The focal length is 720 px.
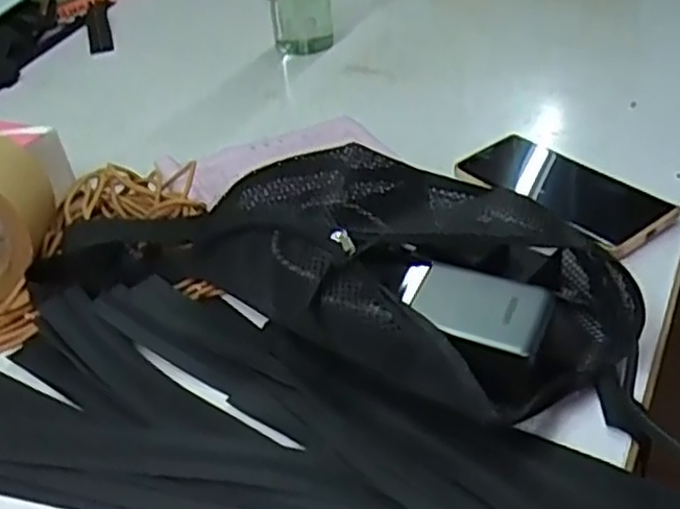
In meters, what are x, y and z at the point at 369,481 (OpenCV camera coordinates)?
(0.015, 0.115, 0.362)

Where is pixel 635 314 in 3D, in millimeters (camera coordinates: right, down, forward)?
(173, 35, 419)

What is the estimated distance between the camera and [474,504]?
34.5 centimetres

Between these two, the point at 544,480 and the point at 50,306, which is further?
the point at 50,306

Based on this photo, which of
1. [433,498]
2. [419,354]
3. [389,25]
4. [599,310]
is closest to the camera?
[433,498]

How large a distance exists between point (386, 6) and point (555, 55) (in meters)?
0.260

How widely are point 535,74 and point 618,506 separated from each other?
2.807 ft

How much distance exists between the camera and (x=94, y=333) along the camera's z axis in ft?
1.489

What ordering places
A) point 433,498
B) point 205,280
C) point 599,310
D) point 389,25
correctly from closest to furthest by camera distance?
point 433,498 → point 599,310 → point 205,280 → point 389,25

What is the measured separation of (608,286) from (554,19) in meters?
0.651

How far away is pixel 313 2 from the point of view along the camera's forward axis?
0.798 m

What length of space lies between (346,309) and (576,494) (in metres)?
0.153

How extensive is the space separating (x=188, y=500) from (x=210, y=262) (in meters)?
0.170

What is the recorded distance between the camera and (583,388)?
1.318 ft

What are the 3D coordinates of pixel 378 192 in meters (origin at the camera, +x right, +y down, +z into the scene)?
(0.028, -0.045, 0.518)

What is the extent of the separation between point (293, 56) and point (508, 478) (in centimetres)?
59.9

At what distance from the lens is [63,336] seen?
1.465 ft

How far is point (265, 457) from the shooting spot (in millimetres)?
383

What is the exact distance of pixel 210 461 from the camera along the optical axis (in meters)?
0.380

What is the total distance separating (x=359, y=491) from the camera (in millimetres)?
358

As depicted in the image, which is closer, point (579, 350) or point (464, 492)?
point (464, 492)

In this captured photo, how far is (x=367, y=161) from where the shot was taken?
513 millimetres

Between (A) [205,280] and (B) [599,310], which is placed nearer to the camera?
(B) [599,310]
